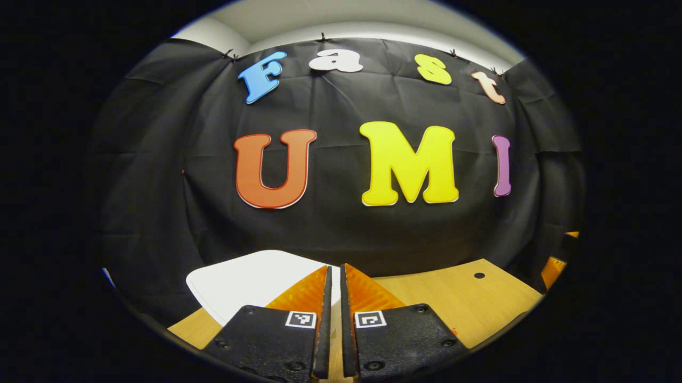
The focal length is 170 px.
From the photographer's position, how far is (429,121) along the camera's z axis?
0.560 meters

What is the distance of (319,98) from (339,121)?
0.150 metres

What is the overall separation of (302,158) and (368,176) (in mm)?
242

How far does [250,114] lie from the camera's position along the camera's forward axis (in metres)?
0.575

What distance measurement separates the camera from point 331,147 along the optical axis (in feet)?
1.885

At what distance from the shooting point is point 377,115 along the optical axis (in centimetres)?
56.7

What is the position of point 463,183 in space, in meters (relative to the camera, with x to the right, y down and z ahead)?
(0.498, -0.055, 0.556)

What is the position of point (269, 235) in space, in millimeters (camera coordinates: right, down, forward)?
(-259, 169, 575)

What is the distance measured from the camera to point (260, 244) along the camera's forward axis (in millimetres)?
577

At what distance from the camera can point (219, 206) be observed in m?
0.563

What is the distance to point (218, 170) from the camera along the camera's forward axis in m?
0.565

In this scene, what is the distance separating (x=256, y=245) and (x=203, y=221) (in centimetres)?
27.4

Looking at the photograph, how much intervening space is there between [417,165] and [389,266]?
1.435 ft

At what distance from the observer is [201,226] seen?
0.539 meters

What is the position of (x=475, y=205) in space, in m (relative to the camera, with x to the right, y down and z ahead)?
(0.560, 0.049, 0.546)

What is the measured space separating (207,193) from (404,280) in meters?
0.874

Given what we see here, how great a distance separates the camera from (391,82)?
1.857 ft

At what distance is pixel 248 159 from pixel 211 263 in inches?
21.91
